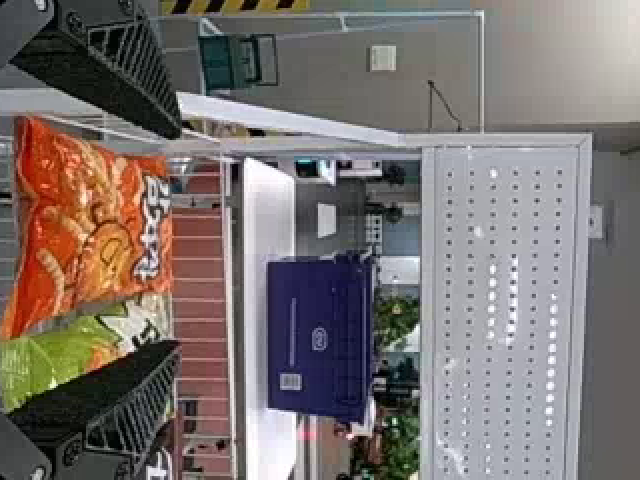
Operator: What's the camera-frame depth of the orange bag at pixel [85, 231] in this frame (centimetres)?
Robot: 33.0
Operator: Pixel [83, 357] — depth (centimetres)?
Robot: 34.6
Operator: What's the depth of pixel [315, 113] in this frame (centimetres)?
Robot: 221.6
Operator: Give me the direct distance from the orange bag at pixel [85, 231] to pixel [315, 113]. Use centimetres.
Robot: 199.8
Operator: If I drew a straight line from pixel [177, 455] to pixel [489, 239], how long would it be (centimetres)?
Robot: 46.9
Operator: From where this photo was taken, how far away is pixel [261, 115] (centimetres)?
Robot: 34.8
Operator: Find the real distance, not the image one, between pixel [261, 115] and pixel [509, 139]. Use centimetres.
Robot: 29.7
